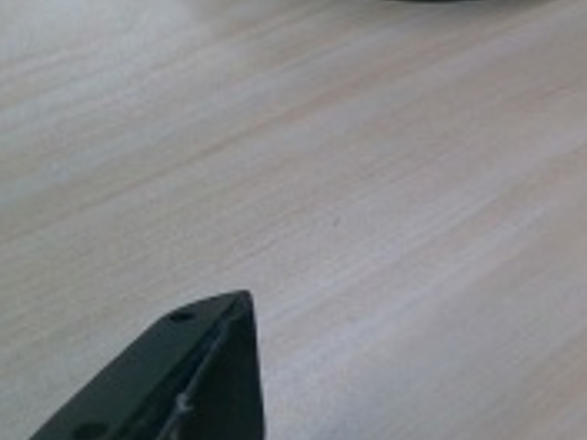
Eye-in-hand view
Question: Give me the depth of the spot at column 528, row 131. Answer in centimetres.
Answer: Maybe 18.9 centimetres.

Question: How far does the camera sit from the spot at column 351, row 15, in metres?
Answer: Estimated at 0.205 metres.

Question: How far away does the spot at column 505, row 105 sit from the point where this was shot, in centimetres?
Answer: Roughly 19.3 centimetres.

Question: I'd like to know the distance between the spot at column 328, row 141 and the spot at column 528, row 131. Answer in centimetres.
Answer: It comes to 5.4 centimetres.

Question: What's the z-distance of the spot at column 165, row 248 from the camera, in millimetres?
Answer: 161 millimetres.

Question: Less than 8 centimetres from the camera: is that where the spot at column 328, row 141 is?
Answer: nope

